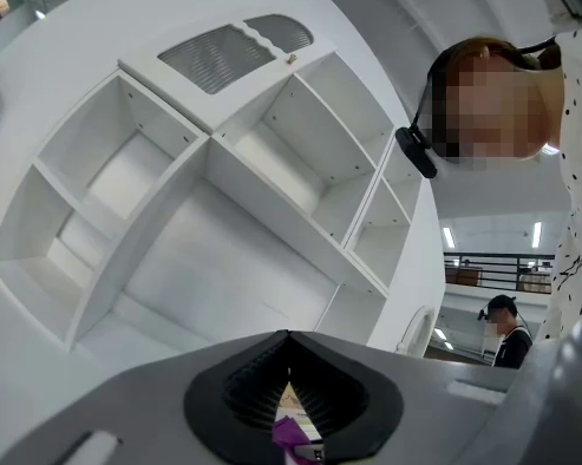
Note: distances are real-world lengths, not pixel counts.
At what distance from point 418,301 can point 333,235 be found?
1.295 meters

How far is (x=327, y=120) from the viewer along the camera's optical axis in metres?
0.492

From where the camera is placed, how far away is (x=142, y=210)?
243 millimetres

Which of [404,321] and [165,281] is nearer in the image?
[165,281]

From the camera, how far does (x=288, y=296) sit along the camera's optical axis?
2.117 ft

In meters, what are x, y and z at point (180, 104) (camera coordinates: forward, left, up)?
(0.263, 0.205, 0.243)

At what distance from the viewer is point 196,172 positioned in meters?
0.403

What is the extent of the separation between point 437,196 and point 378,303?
5242 mm

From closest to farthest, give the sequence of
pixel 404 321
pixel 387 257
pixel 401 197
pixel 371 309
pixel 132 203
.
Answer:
pixel 132 203 < pixel 371 309 < pixel 387 257 < pixel 401 197 < pixel 404 321

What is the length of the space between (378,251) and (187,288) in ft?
2.338

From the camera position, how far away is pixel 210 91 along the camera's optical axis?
0.289 m

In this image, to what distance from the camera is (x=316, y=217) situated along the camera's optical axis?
0.646 meters

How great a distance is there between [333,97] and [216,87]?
583mm

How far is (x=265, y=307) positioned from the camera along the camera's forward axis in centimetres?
59.5

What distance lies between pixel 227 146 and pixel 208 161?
113mm

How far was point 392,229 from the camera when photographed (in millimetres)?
702

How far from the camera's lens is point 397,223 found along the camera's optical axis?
2.243ft

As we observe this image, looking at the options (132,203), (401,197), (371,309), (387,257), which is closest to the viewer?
(132,203)

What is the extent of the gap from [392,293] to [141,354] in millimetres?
1209

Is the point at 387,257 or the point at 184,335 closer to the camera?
the point at 184,335

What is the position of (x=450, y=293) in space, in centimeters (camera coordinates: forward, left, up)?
(281.7, -330.3, -120.1)

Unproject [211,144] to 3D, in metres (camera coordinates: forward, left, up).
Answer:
(0.325, 0.158, 0.180)

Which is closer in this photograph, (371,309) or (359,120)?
(371,309)
